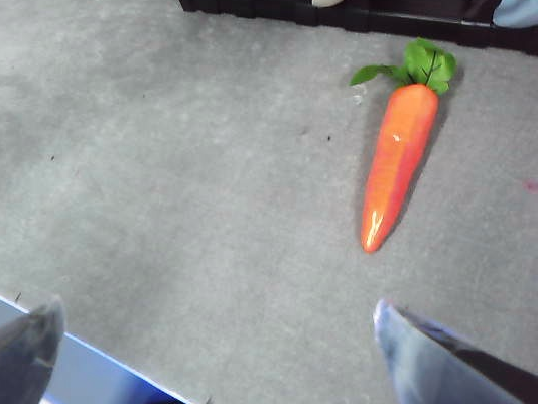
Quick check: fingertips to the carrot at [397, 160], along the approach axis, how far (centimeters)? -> around 23.3 cm
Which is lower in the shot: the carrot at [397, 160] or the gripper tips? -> the gripper tips
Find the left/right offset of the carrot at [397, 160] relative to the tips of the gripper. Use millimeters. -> right 136 mm
